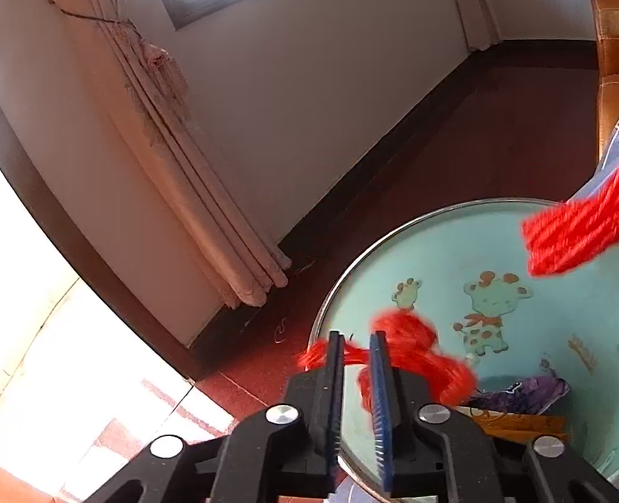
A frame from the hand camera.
| pixel column 361, row 32 camera distance | 1.33 meters. |
| pixel column 240, row 153 depth estimate | 1.07 meters. |
| pixel column 524, row 14 z-depth | 1.83 meters. |
| distance pixel column 468, row 90 to pixel column 524, row 14 | 0.84 meters. |
| pixel column 468, row 90 depth value | 1.89 meters. |
| pixel column 217, row 17 vs pixel column 413, row 43 farther | Pixel column 413, row 43. |
| pixel column 565, row 112 range from camera | 1.36 meters. |
